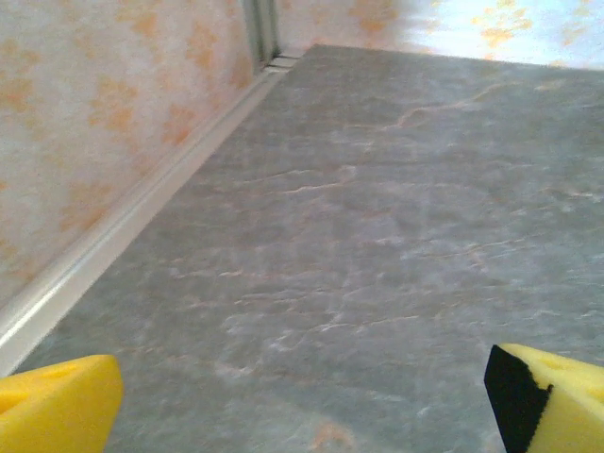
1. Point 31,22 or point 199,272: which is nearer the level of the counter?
point 199,272
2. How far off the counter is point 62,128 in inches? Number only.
1.7
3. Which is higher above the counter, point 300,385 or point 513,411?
point 513,411
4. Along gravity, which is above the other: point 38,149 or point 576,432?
point 576,432
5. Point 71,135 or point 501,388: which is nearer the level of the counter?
point 71,135
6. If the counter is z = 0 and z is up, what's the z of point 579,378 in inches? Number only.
4.5
